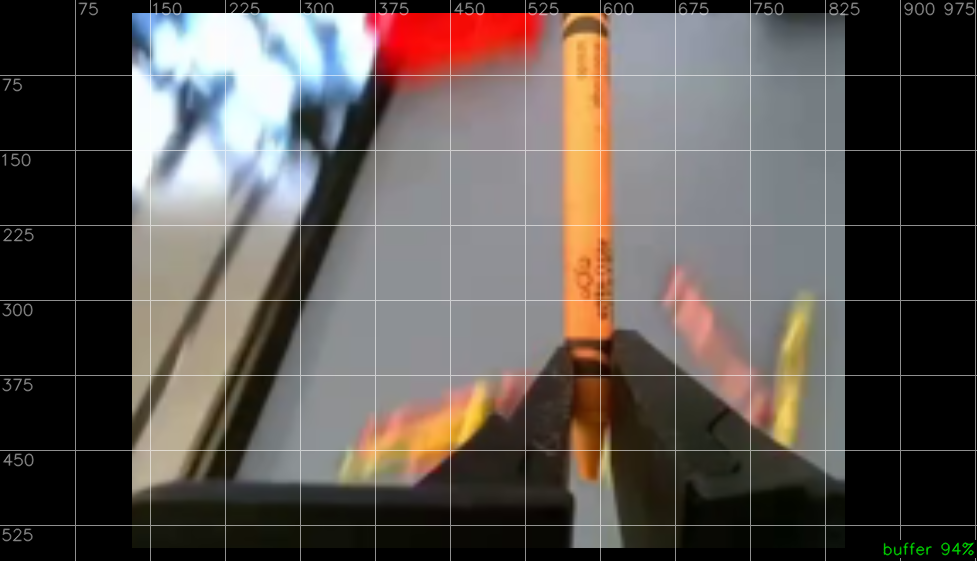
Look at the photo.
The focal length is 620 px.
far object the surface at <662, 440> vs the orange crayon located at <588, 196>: The orange crayon located at <588, 196>.
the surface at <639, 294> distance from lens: 31 centimetres.
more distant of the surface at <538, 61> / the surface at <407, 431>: The surface at <538, 61>.
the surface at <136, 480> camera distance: 153 centimetres.
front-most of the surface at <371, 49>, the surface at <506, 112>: The surface at <506, 112>.
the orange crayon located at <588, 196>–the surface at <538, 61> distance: 40 centimetres.
